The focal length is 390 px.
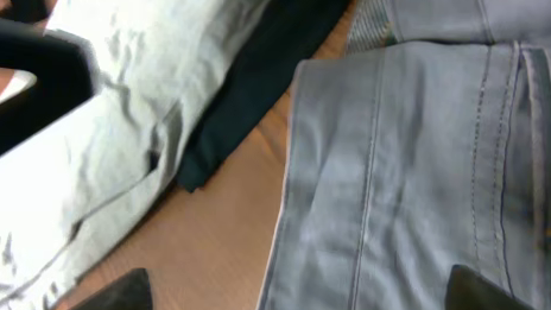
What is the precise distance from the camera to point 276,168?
260 millimetres

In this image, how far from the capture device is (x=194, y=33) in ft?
0.887

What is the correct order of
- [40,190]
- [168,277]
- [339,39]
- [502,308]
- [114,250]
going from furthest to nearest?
[40,190], [114,250], [168,277], [339,39], [502,308]

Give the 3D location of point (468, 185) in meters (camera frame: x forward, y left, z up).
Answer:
(0.138, -0.071, -0.011)

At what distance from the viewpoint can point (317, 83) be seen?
169mm

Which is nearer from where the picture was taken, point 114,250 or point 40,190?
point 114,250

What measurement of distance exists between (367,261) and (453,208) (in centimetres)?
4.0

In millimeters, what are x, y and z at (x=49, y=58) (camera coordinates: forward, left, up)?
(92, 53, 23)

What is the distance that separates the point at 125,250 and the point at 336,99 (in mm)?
243

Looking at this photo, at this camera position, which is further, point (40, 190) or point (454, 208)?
point (40, 190)

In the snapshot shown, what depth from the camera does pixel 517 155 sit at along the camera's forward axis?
0.127m

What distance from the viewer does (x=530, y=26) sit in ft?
0.455

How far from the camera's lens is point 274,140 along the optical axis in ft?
0.867

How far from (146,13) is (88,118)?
103 mm

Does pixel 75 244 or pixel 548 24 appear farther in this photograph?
pixel 75 244

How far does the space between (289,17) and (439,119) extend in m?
0.150

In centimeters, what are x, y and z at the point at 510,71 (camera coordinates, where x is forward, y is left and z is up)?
(13.3, -8.4, 3.0)

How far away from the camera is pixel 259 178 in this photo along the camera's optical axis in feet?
0.871

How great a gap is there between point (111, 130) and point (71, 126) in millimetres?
65

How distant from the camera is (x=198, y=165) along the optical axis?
0.925 ft

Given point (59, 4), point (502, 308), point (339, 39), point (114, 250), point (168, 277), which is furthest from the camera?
point (59, 4)

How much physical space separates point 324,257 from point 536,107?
0.314ft

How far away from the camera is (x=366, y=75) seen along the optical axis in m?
0.162
